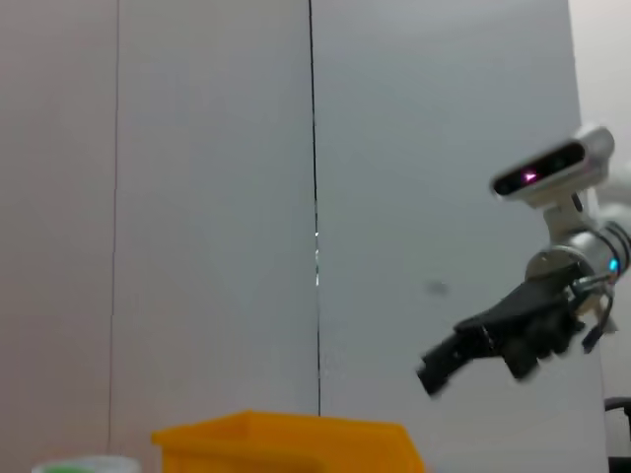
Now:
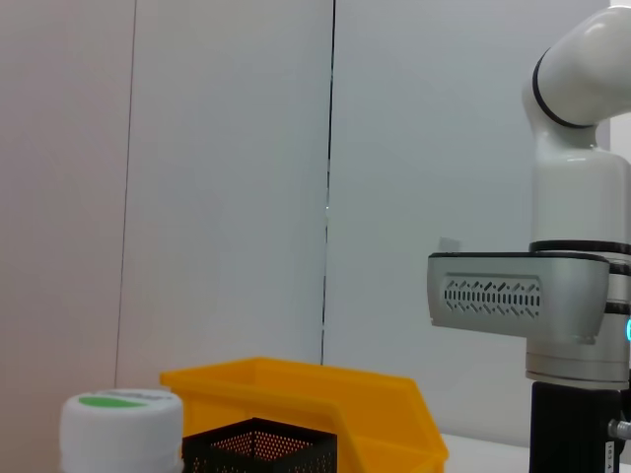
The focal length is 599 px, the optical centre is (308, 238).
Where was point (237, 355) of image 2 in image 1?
[231, 408]
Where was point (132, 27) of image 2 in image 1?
[115, 96]
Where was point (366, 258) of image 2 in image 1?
[357, 303]
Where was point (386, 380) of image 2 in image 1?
[376, 428]
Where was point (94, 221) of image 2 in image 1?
[82, 284]
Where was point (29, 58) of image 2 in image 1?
[15, 133]
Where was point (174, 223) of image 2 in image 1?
[162, 280]
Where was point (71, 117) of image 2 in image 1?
[58, 186]
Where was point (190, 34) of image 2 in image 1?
[173, 100]
